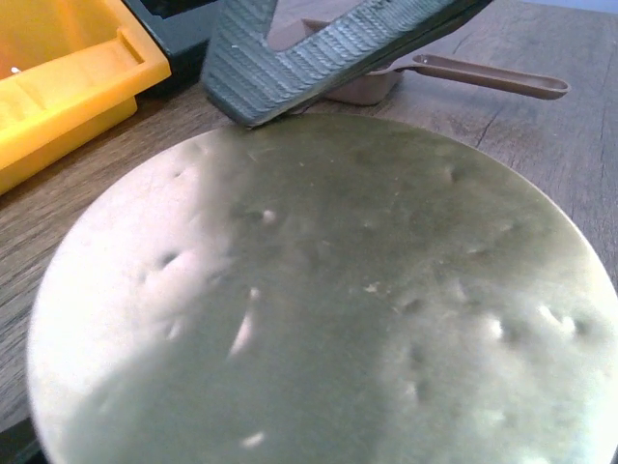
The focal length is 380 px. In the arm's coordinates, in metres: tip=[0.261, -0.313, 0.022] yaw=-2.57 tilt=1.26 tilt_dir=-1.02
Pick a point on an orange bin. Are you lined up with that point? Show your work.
Orange bin: at (78, 58)
Where the gripper would land if it went straight down: (315, 373)
Gap right in the image ≈ -0.110 m
Gap up in the image ≈ 0.140 m
Image right, in the arm's axes = (cos(yaw), sin(yaw)) = (cos(-2.57), sin(-2.57)) = (-0.841, -0.541)
Image up, in the arm's axes = (-sin(yaw), cos(yaw)) = (0.541, -0.841)
Move = gap right × image right + gap up × image up = -0.110 × (-0.841, -0.541) + 0.140 × (0.541, -0.841) = (0.168, -0.058) m
New position = tip + move = (0.261, -0.313) + (0.168, -0.058) = (0.429, -0.371) m
Distance to move = √(0.168² + (-0.058)²) = 0.178 m
Lined up (within 0.02 m)? 0.178 ≥ 0.02, so no
